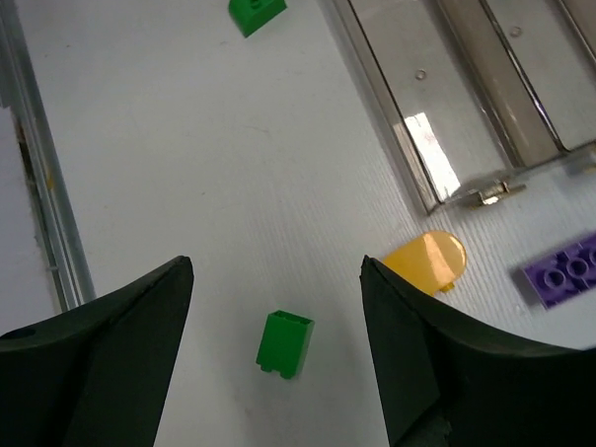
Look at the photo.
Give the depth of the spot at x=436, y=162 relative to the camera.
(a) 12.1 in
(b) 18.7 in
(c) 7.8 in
(a) 12.1 in
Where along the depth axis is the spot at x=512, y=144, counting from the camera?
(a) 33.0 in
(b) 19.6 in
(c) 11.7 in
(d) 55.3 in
(c) 11.7 in
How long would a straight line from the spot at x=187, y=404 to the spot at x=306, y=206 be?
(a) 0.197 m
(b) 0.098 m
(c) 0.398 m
(a) 0.197 m
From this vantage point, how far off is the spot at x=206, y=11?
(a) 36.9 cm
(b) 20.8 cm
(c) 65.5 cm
(a) 36.9 cm
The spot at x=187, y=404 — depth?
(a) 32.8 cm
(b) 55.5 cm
(a) 32.8 cm
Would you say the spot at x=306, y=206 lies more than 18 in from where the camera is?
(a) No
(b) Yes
(a) No
